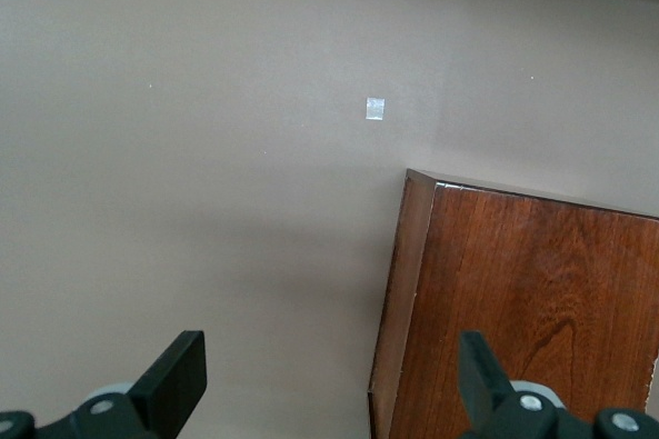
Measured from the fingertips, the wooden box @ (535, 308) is 33 cm away.
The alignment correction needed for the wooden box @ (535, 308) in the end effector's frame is 18 cm right and 9 cm down.
